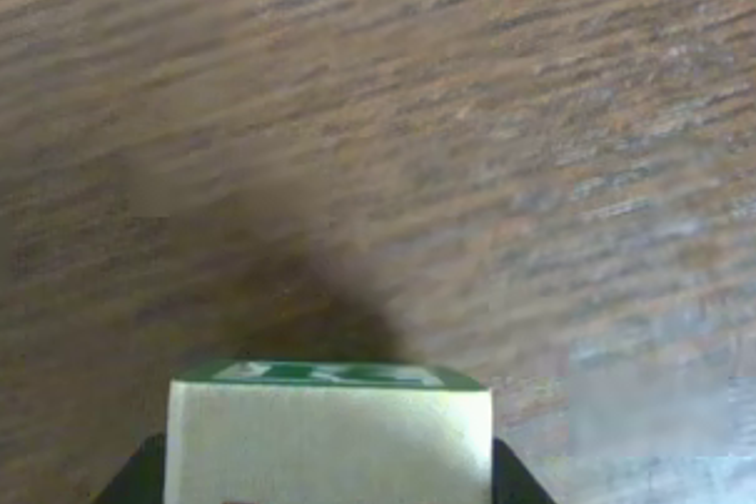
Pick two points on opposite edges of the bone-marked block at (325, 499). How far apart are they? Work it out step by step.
Real size ≈ 2.9 cm
Edge pixels: (165, 499), (487, 499)
Size in the image = 487 − 165 = 322 px
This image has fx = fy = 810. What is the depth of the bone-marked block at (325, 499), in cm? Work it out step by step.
Depth = focal length × real size / size in the image = 810 × 2.9 / 322 = 7.3 cm
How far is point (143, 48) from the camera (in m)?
0.115
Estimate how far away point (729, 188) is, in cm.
11.3
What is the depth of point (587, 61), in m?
0.114
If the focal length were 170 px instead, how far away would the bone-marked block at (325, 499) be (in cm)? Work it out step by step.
Depth = focal length × real size / size in the image = 170 × 2.9 / 322 = 1.5 cm
